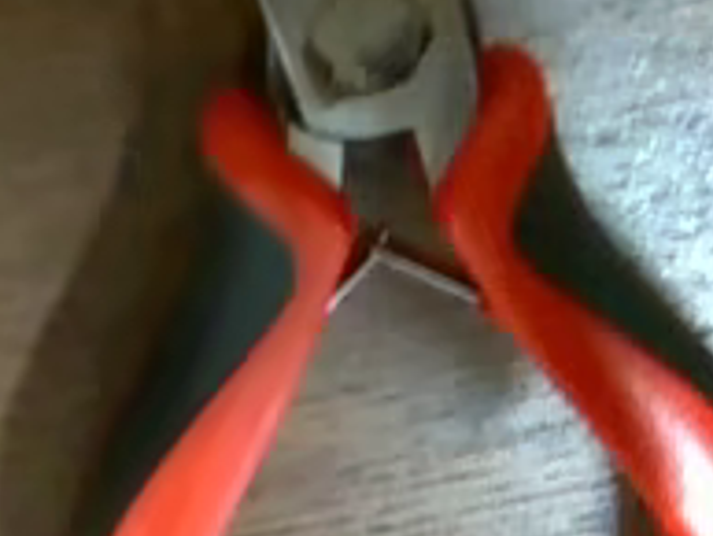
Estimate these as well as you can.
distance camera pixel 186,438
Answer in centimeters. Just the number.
9.5
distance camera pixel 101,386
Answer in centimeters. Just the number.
10.5
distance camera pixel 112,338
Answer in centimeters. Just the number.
10.3
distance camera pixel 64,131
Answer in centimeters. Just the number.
9.1
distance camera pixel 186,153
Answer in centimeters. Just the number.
9.4
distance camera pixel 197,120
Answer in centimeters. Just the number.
9.2
